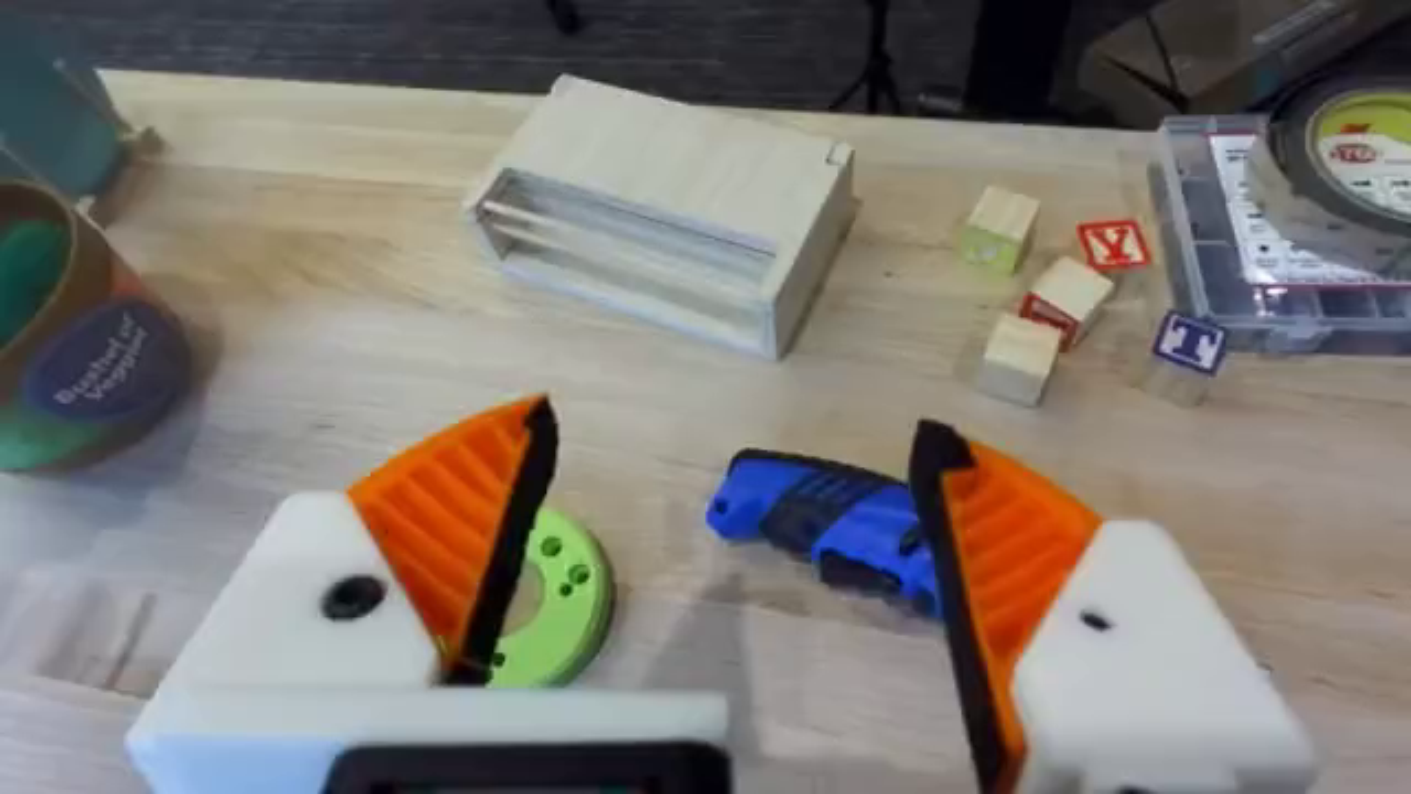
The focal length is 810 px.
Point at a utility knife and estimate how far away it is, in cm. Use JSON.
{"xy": [821, 523], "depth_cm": 34.3}
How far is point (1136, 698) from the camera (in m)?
0.11
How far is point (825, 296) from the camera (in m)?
0.44
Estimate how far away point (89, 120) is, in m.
0.53
